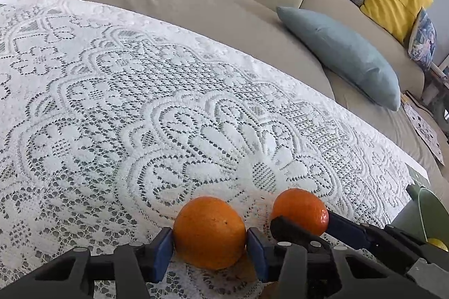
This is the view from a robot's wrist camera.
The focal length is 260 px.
### the big orange seen at (208, 229) how wide
a) 0.078 m
b) 0.041 m
c) 0.022 m
b)

### Tell me the distance from the viewpoint to the blue cushion seen at (338, 46).
a) 0.587 m
b) 1.856 m
c) 3.300 m
d) 1.044 m
a)

